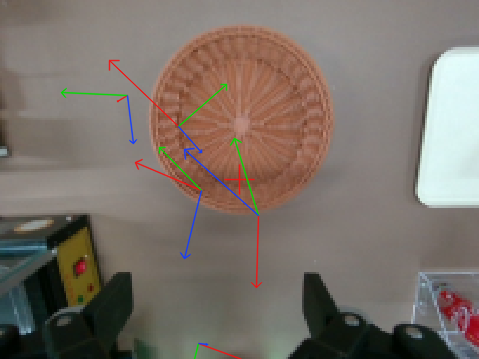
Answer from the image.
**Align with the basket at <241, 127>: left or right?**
right

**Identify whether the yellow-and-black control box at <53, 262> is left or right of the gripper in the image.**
left

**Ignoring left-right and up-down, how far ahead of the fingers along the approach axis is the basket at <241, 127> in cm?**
36.0 centimetres

